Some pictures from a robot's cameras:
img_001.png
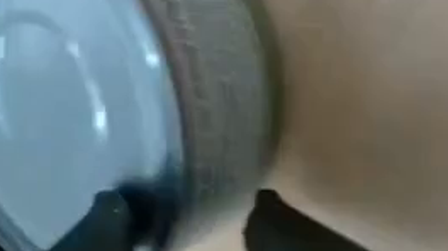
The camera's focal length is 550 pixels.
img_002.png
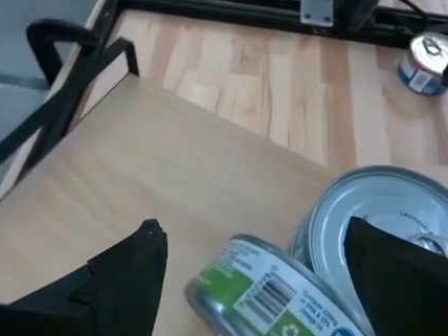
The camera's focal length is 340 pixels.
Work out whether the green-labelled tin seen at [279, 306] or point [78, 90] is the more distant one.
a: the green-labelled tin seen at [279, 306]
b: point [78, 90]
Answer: b: point [78, 90]
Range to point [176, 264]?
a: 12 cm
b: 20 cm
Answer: b: 20 cm
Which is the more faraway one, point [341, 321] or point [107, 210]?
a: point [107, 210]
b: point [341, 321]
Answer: a: point [107, 210]
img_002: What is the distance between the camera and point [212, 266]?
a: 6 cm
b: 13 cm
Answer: b: 13 cm
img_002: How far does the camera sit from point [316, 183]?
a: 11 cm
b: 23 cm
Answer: b: 23 cm
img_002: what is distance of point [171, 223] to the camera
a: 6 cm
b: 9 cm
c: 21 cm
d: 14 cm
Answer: c: 21 cm
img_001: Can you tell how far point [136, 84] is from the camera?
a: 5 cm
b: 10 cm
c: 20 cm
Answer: b: 10 cm
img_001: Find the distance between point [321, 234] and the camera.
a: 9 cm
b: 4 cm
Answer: a: 9 cm
